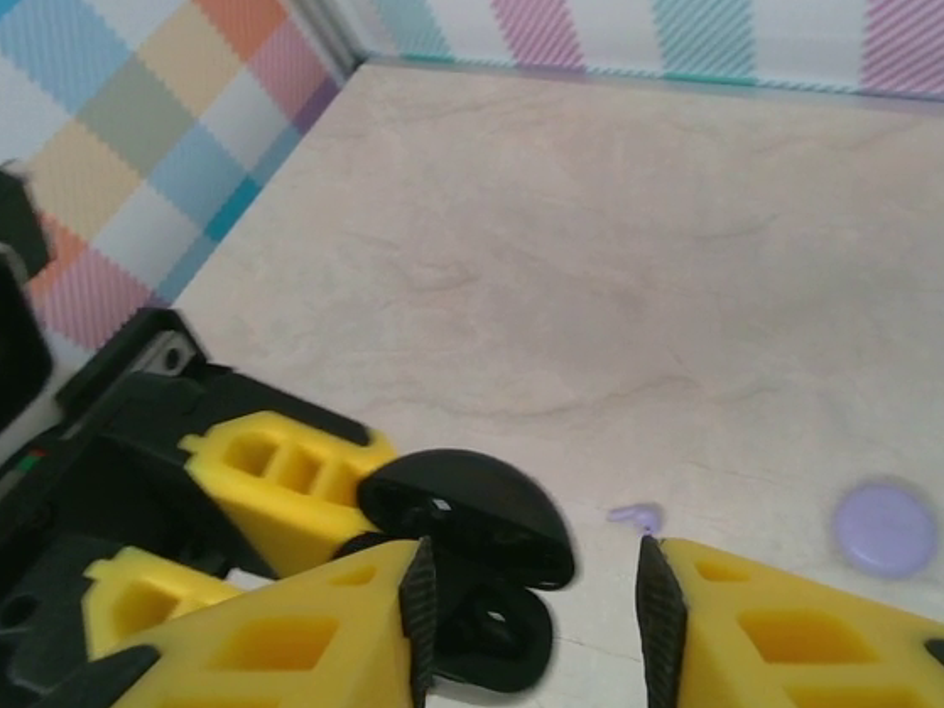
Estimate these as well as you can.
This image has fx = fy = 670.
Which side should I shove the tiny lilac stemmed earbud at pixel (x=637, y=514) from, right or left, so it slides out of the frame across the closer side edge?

left

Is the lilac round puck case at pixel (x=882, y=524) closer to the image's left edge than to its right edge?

no

